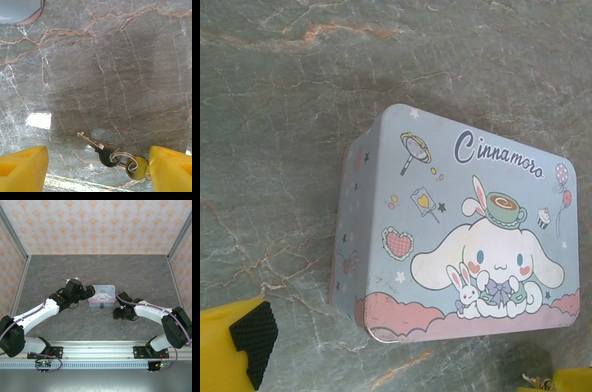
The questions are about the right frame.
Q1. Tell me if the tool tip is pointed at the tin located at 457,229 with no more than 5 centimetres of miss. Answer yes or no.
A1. yes

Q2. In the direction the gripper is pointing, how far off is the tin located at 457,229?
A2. Still 0.09 metres.

